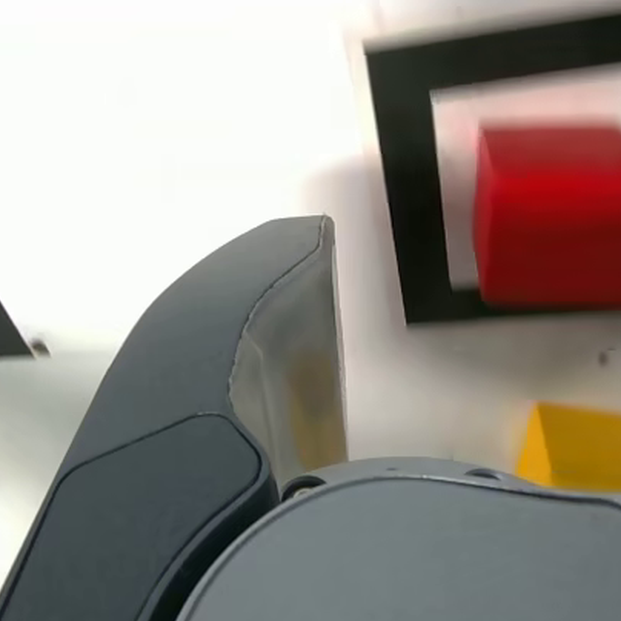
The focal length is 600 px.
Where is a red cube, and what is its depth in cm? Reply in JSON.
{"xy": [564, 195], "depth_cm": 15.1}
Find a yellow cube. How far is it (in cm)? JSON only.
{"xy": [581, 449], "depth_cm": 23.0}
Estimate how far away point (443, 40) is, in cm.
17.3
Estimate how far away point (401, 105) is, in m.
0.185
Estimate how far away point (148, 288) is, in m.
0.239
